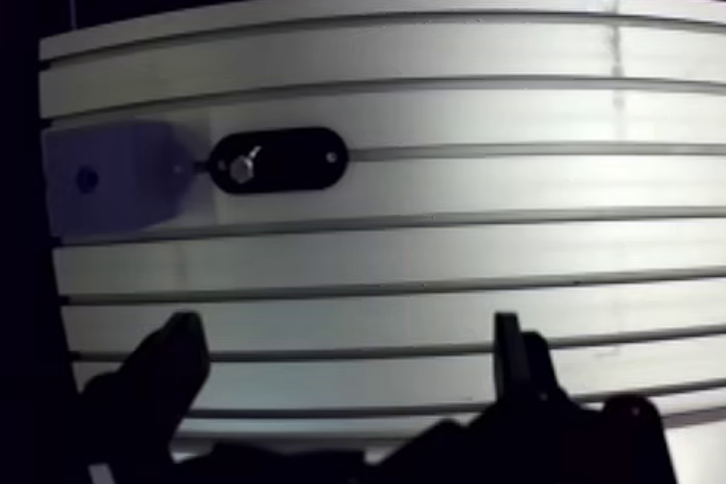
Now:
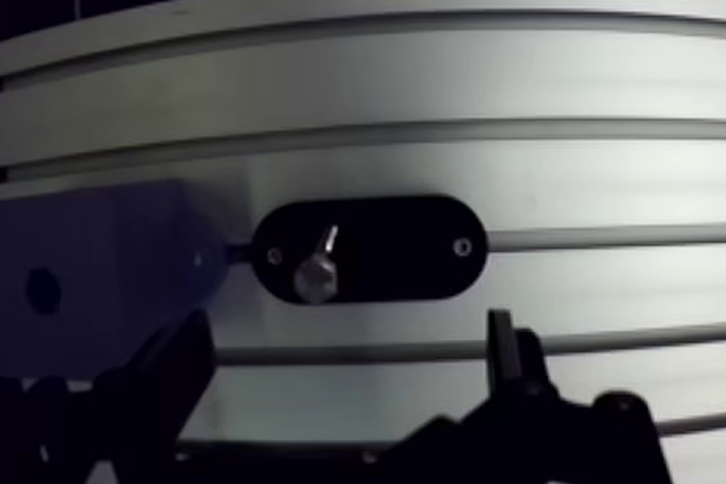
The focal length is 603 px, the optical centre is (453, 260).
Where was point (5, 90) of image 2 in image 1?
[52, 67]
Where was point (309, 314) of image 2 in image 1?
[244, 202]
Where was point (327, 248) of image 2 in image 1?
[251, 155]
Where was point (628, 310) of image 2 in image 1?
[443, 199]
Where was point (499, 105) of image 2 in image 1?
[358, 72]
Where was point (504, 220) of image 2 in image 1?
[361, 141]
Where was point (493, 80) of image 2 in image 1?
[355, 57]
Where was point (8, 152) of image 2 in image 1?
[54, 108]
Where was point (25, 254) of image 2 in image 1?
[76, 159]
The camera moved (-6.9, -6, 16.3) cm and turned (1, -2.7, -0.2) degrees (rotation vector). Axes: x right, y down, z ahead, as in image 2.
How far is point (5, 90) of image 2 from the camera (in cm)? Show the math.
Same point in image 1: (52, 67)
Lens distortion: too large to triangulate
Depth by eye ≈ 25.2 cm
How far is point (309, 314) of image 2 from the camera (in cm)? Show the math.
Same point in image 1: (244, 202)
Lens distortion: too large to triangulate
Depth by eye ≈ 27.2 cm
